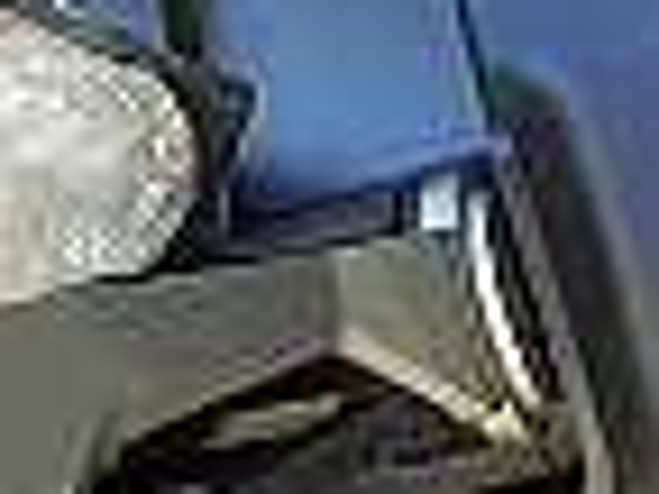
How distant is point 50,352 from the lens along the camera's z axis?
156 millimetres

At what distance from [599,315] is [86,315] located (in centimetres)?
27.1

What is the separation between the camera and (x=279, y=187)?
494 mm

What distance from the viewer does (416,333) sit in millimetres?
300

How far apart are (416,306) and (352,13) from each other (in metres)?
0.24

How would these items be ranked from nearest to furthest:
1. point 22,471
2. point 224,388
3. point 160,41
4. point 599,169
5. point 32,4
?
point 22,471, point 224,388, point 32,4, point 599,169, point 160,41

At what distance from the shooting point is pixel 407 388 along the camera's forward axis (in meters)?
0.29

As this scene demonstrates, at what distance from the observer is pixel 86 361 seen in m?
0.16

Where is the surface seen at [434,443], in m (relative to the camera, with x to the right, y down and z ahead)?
(0.039, 0.073, 0.317)

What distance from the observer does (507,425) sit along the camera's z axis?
0.36 metres

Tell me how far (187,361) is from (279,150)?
0.32 meters

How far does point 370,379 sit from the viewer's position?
0.28 metres

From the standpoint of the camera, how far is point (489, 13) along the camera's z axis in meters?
0.41

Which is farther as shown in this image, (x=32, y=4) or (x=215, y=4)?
(x=215, y=4)

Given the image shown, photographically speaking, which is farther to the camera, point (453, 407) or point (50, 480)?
point (453, 407)

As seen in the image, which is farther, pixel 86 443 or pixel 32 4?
pixel 32 4

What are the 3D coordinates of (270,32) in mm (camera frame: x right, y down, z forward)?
(-38, -136, 512)

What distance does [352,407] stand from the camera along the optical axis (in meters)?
0.27

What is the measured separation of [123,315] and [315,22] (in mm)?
356

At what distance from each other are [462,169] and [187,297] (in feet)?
0.74

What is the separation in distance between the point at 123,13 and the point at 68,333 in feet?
1.41

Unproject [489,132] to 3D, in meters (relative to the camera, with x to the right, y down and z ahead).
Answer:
(0.079, -0.057, 0.406)

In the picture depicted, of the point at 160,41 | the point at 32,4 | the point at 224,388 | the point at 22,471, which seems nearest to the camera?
the point at 22,471
